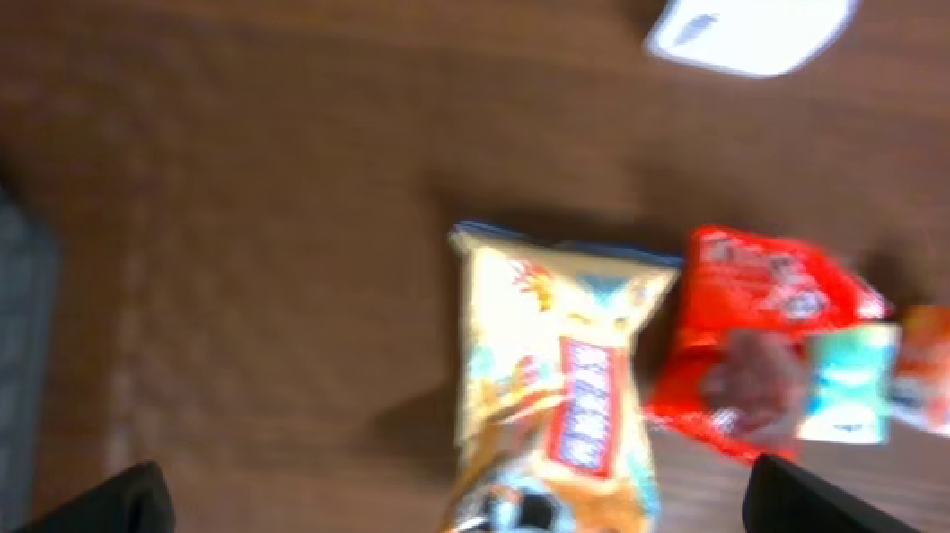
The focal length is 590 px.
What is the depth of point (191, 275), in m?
0.365
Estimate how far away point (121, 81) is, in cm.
36.1
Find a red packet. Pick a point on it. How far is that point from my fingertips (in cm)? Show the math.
Where the fingertips would meet: pixel (457, 490), depth ≈ 9.5 cm
Red packet: pixel (771, 291), depth ≈ 33.6 cm
Forward = object depth - fingertip depth = 33.6 - 9.5 = 24.1 cm
Right of the fingertips ≈ 17.9 cm
Down from the fingertips ≈ -3.0 cm
Total distance = √(forward² + right² + down²) = √(24.1² + 17.9² + (-3.0)²) = 30.2 cm
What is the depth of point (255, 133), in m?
0.365
